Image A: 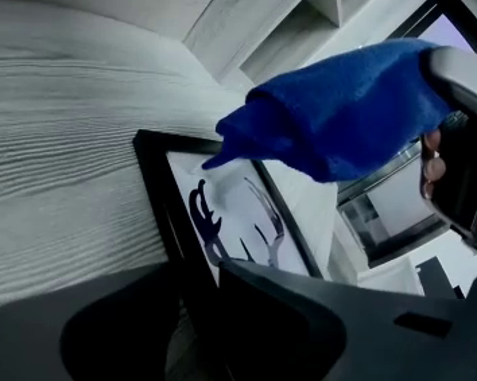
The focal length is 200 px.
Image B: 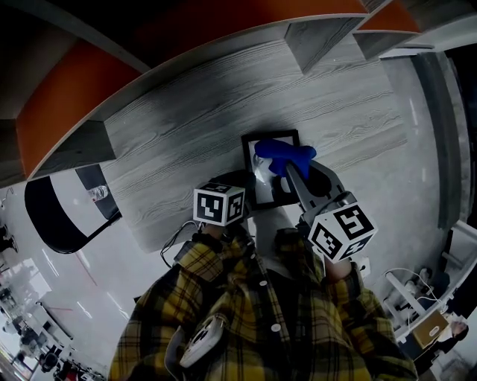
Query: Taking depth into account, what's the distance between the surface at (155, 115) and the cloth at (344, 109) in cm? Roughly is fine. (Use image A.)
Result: 15
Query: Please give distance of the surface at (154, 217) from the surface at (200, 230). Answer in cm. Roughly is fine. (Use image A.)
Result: 3
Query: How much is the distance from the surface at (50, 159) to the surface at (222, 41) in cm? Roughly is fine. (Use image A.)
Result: 34
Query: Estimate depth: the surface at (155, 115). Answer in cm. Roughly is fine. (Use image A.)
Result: 17
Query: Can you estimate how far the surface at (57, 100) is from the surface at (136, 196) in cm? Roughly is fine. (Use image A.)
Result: 9
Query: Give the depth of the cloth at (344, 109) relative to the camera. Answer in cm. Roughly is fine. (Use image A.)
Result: 8
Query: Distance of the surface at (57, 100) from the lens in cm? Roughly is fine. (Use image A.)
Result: 10
